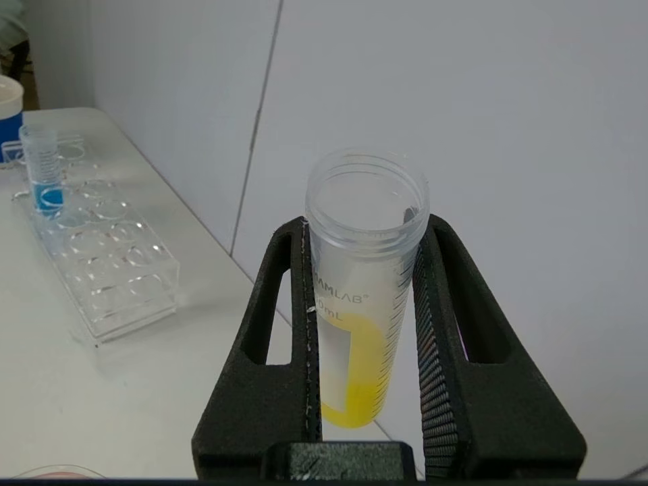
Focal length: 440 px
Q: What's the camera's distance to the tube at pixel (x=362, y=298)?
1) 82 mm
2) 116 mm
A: 2
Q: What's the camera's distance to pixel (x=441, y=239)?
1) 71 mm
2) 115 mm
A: 2
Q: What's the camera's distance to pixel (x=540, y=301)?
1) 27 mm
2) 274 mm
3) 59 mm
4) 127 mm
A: 2
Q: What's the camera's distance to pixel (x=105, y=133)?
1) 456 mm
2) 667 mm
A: 2
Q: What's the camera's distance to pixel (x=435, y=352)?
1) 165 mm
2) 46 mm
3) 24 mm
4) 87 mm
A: 4
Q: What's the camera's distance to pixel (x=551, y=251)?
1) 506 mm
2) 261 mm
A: 2
